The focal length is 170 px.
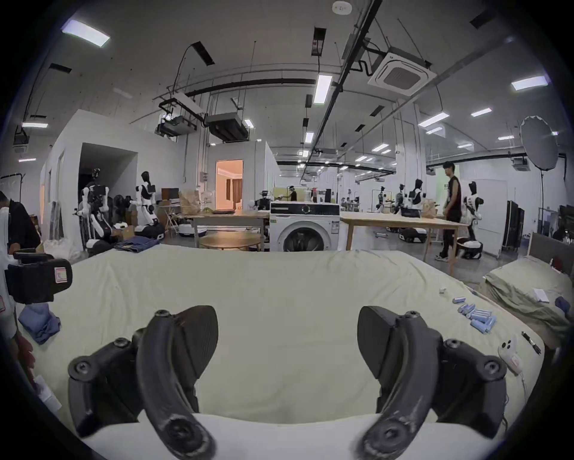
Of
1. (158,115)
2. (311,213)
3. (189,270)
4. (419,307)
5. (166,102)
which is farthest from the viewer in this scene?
(158,115)

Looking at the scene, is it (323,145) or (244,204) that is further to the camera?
(323,145)

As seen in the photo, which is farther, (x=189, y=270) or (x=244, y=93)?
(x=244, y=93)

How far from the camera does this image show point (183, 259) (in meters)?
0.769

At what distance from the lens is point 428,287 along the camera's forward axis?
49.3 centimetres

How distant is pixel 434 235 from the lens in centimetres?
335.1

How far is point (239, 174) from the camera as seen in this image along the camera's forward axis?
6702 millimetres

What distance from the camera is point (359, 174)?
23.694 ft

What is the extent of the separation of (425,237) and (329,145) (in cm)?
661.5

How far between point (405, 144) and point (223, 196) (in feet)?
25.171

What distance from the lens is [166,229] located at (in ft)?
12.431

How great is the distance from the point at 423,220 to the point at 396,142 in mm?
5908

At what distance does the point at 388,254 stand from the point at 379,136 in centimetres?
801.7

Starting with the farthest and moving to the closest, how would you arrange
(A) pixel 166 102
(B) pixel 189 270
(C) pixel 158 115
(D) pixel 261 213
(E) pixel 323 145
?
1. (E) pixel 323 145
2. (C) pixel 158 115
3. (A) pixel 166 102
4. (D) pixel 261 213
5. (B) pixel 189 270

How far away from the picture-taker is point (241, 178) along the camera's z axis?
6.133 meters

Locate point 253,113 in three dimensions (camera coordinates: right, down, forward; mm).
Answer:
(-1553, -5425, 6653)

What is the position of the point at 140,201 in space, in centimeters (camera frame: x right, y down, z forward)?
(-310.3, -60.2, 269.3)

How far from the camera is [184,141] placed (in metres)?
4.990

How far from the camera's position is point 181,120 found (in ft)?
12.886

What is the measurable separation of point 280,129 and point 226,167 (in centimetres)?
355.1

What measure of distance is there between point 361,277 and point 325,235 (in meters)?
0.776

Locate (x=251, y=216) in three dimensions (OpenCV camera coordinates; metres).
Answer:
(-0.314, -0.125, 1.483)

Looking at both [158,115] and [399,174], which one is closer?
[158,115]
